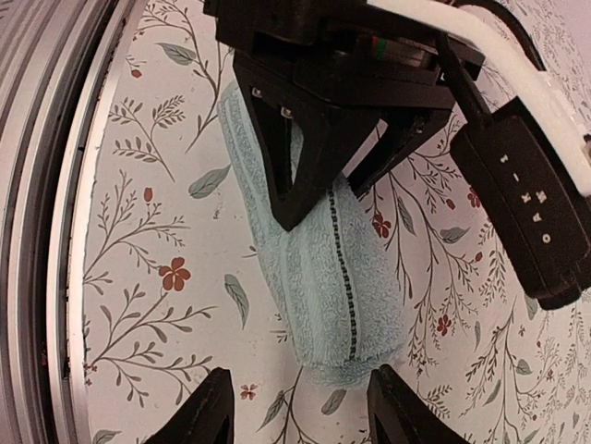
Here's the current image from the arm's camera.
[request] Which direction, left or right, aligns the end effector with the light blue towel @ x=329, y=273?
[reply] right
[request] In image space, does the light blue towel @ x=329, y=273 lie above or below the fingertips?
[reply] above
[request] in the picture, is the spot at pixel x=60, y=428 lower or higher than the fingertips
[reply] lower
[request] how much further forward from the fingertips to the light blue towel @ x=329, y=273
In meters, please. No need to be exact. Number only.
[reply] 0.04
